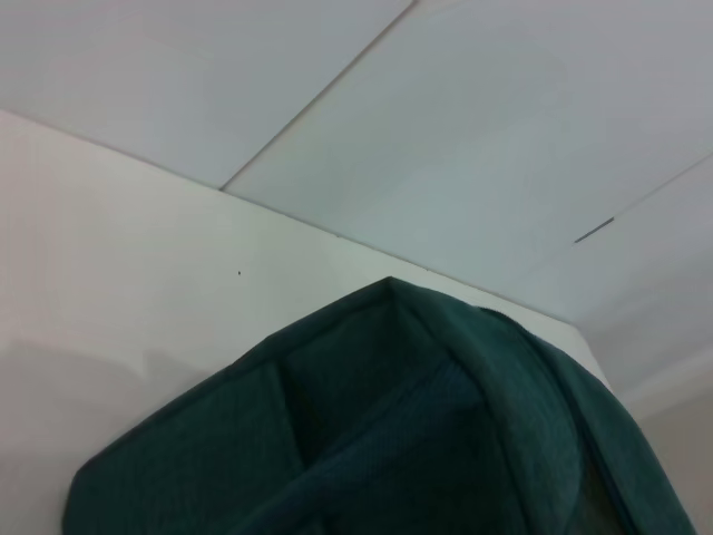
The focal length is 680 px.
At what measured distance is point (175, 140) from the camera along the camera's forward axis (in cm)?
41.5

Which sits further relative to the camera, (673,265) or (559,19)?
(673,265)

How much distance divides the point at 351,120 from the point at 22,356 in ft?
0.815

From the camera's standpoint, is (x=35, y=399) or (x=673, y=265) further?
(x=673, y=265)

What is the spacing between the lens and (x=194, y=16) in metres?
0.346

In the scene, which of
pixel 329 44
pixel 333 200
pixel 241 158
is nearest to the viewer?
pixel 329 44

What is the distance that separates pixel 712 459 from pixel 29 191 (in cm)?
159.7

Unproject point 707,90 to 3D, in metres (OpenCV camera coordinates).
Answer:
(0.276, -0.139, 0.528)

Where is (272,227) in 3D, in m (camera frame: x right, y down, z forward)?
(-0.056, -0.031, 0.492)

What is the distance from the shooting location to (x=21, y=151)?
353mm

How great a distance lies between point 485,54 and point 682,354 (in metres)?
0.954

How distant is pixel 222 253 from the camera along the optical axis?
1.415 feet

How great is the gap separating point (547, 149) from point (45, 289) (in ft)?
1.257

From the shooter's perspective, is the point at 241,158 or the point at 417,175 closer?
the point at 241,158

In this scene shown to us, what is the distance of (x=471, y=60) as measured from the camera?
0.429 meters

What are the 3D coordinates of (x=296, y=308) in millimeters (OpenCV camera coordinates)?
(-36, 25, 461)

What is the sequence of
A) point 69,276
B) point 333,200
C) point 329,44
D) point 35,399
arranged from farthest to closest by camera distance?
point 333,200
point 329,44
point 69,276
point 35,399

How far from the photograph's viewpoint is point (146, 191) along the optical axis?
0.409 metres

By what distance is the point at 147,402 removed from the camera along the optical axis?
32.3cm

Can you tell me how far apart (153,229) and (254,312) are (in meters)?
0.079

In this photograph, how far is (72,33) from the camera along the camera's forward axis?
33.4cm

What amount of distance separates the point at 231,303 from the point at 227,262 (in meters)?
0.032

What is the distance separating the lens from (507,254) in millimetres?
672
